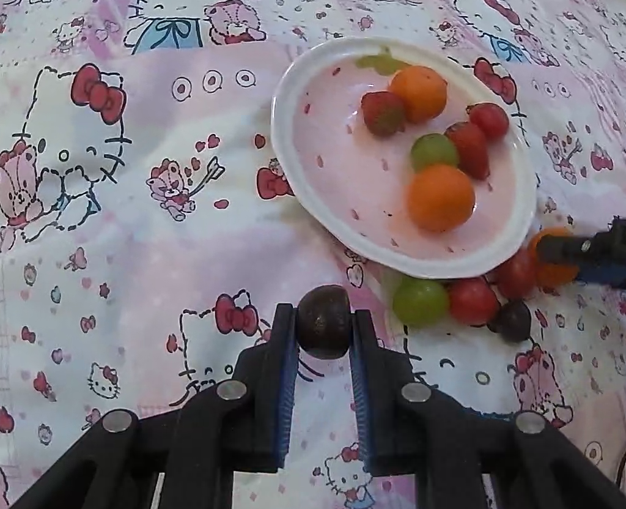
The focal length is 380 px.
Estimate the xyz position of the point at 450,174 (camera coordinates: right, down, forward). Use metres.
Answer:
(0.084, -0.048, 0.216)

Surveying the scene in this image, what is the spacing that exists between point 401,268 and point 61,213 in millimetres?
198

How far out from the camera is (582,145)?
0.943ft

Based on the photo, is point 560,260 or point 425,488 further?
point 560,260

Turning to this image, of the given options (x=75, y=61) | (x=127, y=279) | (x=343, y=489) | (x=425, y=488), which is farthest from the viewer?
(x=75, y=61)

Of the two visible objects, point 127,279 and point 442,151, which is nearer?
point 127,279

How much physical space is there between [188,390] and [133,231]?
0.086 metres

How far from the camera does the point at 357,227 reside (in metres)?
0.222

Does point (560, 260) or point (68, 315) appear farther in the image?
point (560, 260)

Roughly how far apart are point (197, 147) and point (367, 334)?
171 mm

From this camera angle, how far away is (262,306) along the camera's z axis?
192 millimetres

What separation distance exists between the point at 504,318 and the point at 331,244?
0.117 meters

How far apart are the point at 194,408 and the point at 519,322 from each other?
0.659 ft

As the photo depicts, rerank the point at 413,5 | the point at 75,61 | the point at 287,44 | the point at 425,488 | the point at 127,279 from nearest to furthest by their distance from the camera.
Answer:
the point at 425,488
the point at 127,279
the point at 75,61
the point at 287,44
the point at 413,5

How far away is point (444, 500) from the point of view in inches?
2.00

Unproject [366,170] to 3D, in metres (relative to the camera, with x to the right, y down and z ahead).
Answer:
(0.036, -0.057, 0.249)

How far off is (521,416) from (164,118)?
0.805 ft

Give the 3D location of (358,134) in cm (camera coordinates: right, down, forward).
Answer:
(3.3, -8.6, 25.9)

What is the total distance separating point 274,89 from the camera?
23.7 cm

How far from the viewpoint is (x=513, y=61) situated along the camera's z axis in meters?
0.302

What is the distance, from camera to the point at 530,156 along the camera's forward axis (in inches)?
10.96

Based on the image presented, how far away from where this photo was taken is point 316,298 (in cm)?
11.7

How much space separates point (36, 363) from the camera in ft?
0.483
